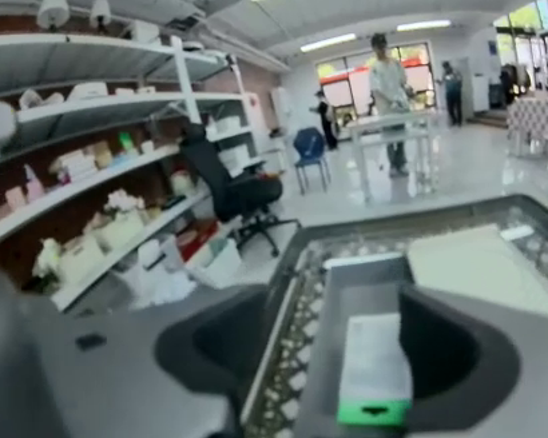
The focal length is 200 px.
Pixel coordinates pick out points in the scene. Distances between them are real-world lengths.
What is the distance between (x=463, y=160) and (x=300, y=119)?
4437 mm

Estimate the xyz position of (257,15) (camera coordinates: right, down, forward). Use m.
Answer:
(-0.503, -3.283, 2.364)

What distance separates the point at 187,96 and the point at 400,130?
2.215 metres

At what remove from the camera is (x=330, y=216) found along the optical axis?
6.239 feet

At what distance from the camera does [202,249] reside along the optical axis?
170.1 cm

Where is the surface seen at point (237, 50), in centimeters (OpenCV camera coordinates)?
(-85.7, -303.8, 299.0)

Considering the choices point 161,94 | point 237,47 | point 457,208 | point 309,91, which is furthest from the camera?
point 309,91

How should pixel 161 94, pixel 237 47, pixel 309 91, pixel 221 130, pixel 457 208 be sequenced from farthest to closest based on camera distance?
pixel 309 91, pixel 237 47, pixel 221 130, pixel 161 94, pixel 457 208

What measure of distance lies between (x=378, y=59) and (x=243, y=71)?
3113 millimetres

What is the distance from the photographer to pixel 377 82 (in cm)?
163.5

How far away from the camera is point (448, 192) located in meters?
1.442

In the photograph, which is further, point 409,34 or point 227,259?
point 409,34

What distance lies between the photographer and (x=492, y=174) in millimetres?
1316

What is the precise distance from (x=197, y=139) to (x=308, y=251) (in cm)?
147.3

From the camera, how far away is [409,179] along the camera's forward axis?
196.1 centimetres

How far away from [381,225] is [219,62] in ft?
8.216

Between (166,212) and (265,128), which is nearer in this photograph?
(166,212)

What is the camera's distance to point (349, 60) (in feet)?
13.152

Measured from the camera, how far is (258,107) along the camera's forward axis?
9.248ft

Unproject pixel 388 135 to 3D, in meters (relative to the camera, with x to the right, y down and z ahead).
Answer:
(1.181, -0.875, 1.742)

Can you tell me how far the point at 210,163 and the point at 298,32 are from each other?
3.745 m

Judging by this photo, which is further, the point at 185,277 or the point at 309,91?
the point at 309,91

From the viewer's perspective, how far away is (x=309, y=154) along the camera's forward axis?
2.476m
